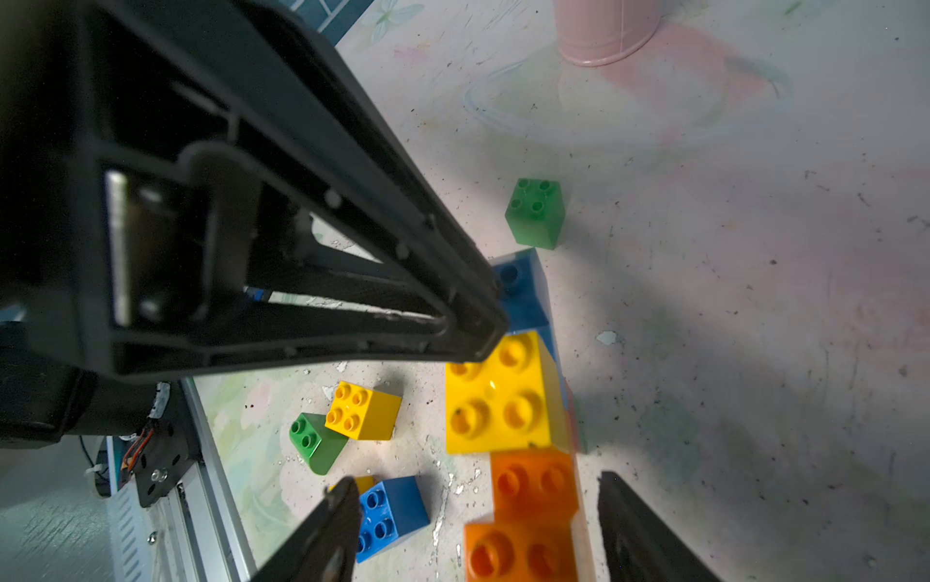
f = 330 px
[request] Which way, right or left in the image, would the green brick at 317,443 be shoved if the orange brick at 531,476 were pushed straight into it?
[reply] Left.
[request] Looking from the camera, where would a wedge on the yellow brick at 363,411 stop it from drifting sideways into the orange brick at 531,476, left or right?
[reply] Right.
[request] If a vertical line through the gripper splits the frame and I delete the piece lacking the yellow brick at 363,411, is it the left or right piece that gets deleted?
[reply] Right.
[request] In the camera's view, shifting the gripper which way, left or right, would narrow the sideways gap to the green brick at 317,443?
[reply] Left.
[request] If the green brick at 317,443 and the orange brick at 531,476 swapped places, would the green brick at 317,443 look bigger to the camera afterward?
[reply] Yes.
